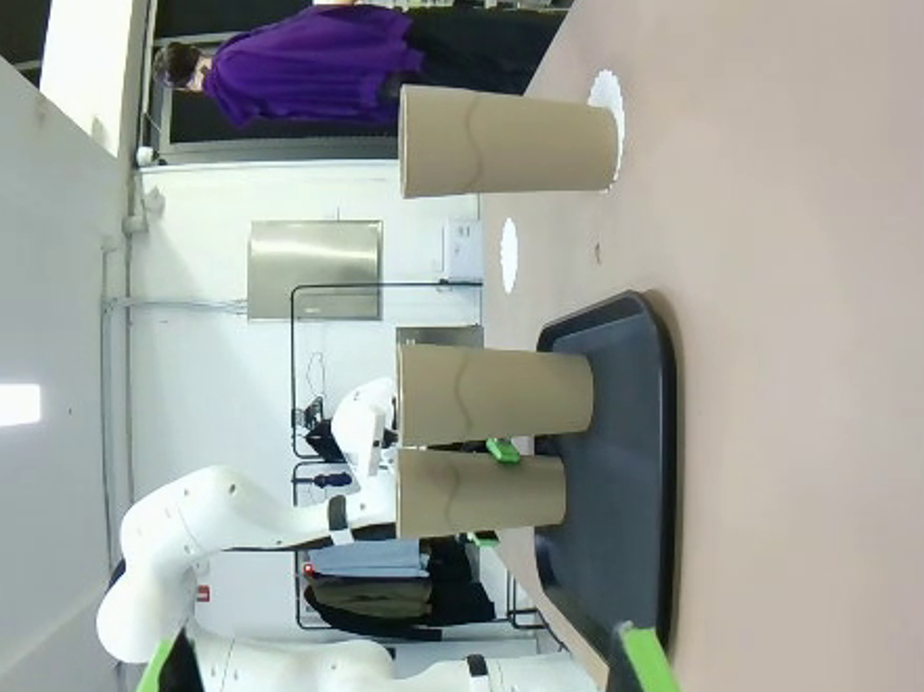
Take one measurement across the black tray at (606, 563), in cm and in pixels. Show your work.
Real span ~ 26.0 cm
Edges: (605, 303), (605, 653)
Span in pixels = 653 - 303 = 350 px
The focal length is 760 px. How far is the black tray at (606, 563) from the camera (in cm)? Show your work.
Depth = focal length * real span / span in pixels = 760 * 26.0 / 350 = 56.5 cm
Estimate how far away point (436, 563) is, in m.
4.097
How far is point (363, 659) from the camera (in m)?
1.011
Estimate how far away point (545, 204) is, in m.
0.745
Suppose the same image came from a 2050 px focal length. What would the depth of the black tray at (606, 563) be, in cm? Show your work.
Depth = focal length * real span / span in pixels = 2050 * 26.0 / 350 = 152.3 cm
